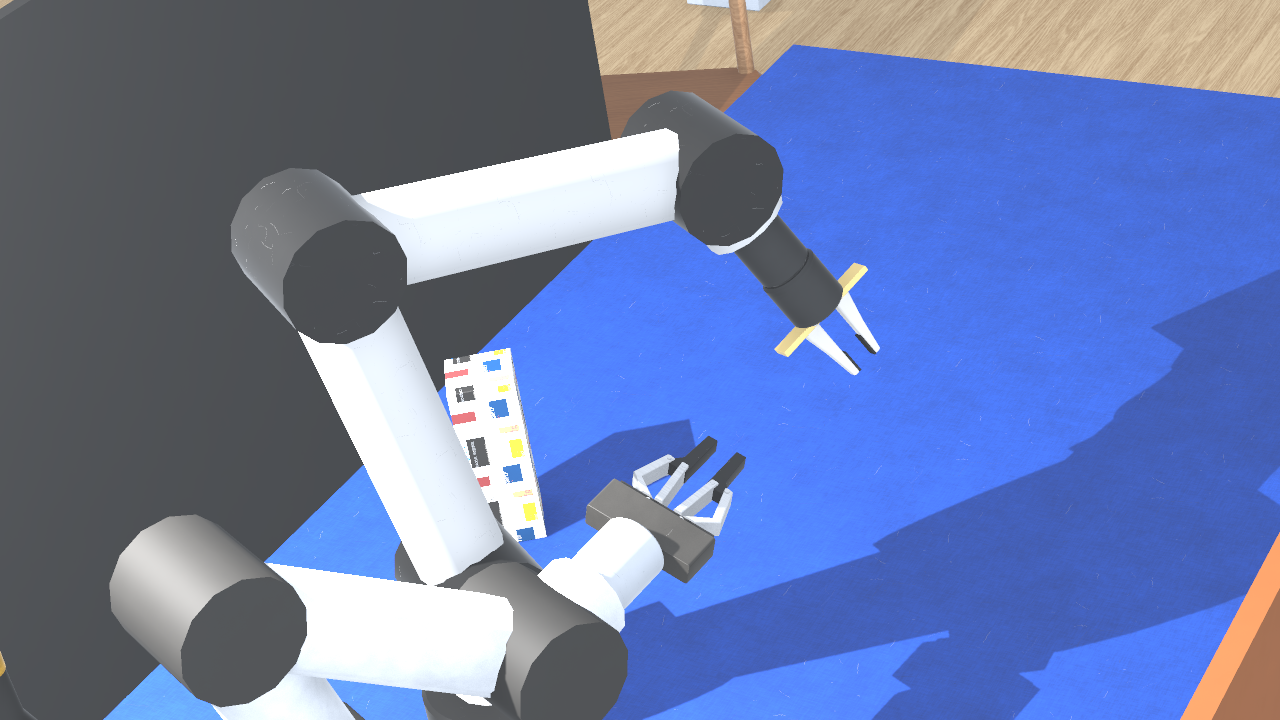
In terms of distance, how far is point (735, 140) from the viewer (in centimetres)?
207.2

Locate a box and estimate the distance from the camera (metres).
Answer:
[496,438], 2.343 metres

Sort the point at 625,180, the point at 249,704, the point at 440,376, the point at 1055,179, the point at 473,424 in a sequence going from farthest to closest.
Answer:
1. the point at 440,376
2. the point at 1055,179
3. the point at 473,424
4. the point at 625,180
5. the point at 249,704

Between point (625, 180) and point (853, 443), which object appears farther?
point (853, 443)

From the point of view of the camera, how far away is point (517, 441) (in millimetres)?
2347

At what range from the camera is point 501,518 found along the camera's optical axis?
239.3 cm

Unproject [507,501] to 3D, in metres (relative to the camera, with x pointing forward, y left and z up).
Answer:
(2.383, 0.132, -0.140)

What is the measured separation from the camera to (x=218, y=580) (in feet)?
5.663

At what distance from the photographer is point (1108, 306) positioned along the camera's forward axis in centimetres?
261.7

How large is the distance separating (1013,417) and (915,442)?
106mm

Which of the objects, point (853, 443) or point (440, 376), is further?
point (440, 376)

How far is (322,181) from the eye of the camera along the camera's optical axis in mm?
1918

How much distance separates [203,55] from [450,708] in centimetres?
94.3

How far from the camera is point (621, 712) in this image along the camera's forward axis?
2171 mm

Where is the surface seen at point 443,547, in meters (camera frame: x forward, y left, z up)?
(2.048, 0.168, -0.160)

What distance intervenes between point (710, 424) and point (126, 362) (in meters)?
0.682

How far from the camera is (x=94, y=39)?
2586 millimetres

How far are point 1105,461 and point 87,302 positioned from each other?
1.114m
